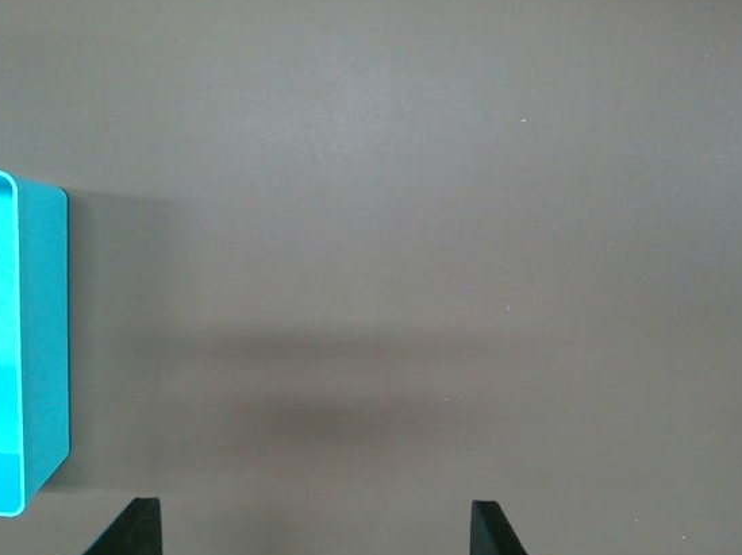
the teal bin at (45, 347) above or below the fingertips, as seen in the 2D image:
Above.
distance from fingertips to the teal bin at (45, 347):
44.8 centimeters.
